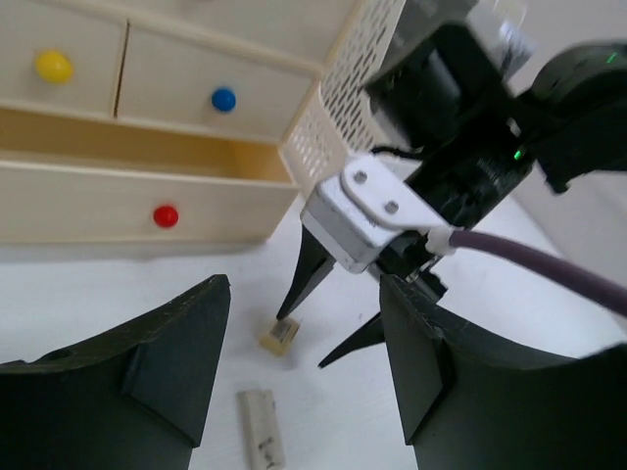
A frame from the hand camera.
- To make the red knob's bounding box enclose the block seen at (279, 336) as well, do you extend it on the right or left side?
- right
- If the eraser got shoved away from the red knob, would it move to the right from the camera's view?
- yes
